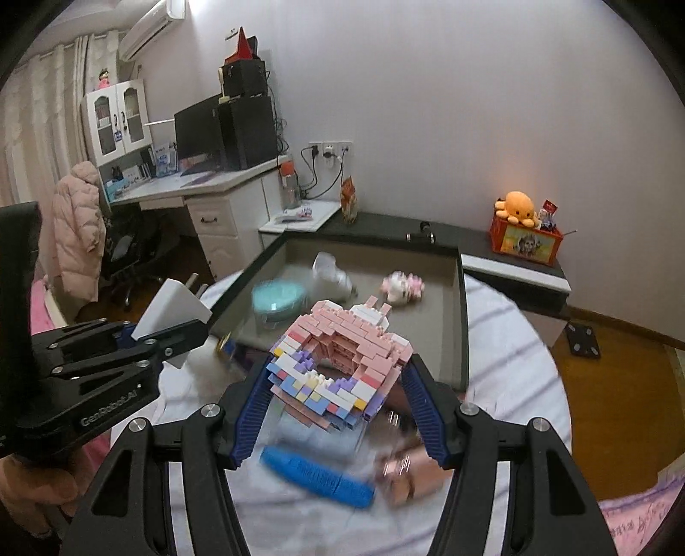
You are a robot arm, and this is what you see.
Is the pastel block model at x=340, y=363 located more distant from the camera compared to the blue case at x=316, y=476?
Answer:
no
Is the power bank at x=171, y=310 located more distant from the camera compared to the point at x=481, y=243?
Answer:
no
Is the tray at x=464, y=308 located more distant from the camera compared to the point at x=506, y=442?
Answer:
yes
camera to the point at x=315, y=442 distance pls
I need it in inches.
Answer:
7.7 in
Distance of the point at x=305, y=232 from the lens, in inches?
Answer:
16.5 in
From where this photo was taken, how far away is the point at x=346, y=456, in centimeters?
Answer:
18.6 cm
